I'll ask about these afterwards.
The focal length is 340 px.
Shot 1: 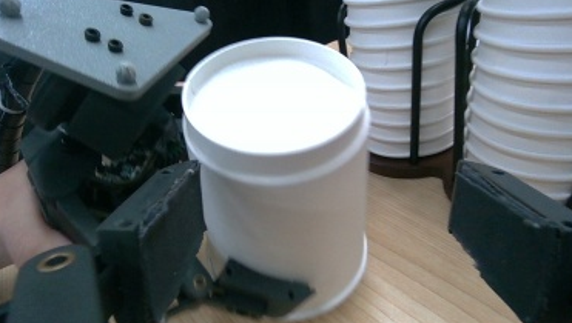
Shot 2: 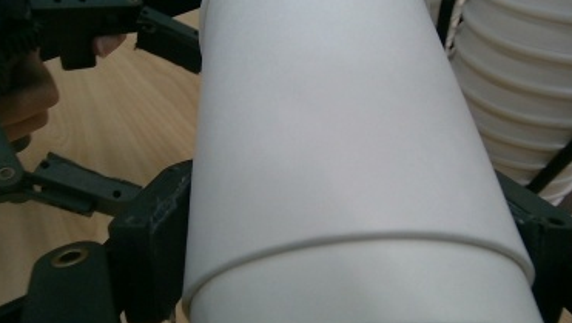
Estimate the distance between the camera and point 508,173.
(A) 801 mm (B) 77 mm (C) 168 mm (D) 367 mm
(C)
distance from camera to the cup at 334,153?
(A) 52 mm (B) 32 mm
(A)
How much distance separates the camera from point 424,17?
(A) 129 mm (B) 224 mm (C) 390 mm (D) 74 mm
(D)
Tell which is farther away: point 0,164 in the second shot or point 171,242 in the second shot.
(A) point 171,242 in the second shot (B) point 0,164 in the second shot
(B)
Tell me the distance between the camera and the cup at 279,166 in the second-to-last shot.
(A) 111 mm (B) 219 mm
(A)
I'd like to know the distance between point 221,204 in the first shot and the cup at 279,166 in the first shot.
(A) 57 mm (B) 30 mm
(B)
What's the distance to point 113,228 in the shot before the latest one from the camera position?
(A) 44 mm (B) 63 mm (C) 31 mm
(B)
